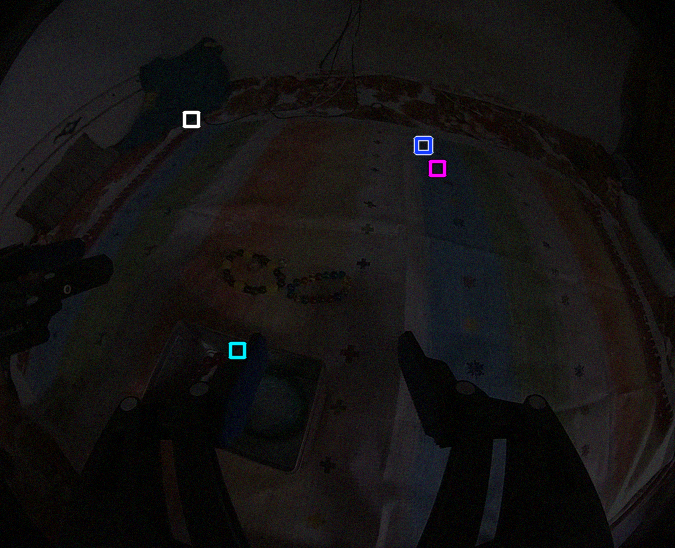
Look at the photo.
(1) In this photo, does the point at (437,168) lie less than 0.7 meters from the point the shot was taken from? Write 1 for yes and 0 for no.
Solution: 1
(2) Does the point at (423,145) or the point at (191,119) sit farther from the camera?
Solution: The point at (191,119).
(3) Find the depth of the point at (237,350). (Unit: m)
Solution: 0.218 meters.
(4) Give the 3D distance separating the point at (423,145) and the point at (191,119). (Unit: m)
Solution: 0.722 meters.
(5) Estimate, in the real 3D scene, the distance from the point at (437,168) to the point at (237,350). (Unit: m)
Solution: 0.474 meters.
